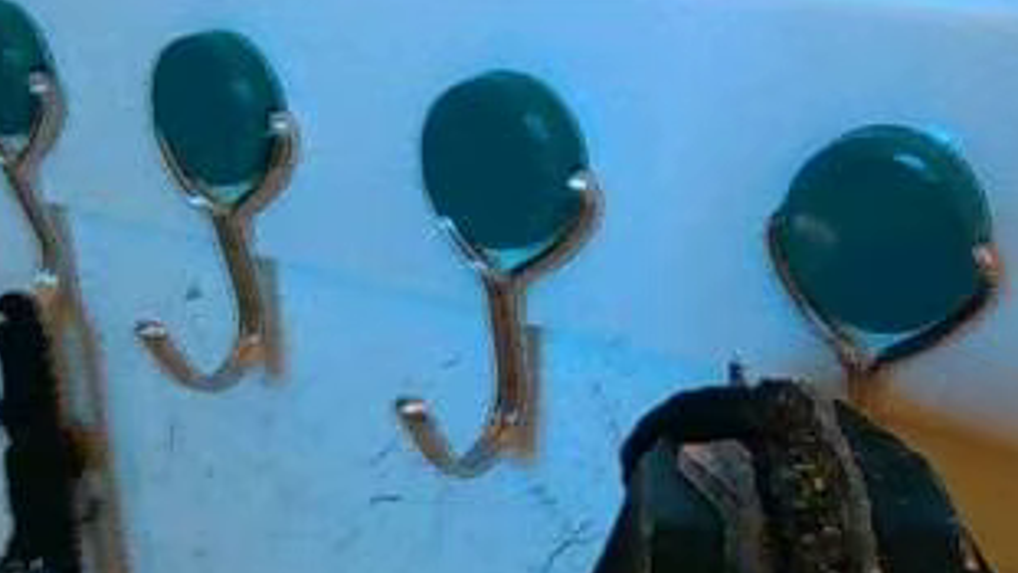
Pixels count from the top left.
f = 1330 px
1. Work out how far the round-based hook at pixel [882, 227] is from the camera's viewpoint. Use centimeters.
12.2 cm.
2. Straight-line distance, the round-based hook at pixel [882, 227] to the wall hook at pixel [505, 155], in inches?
My estimate is 1.7 in.
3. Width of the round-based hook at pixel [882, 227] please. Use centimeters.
2.1 cm wide.
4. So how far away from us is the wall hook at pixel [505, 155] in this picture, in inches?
I'd say 5.6 in.
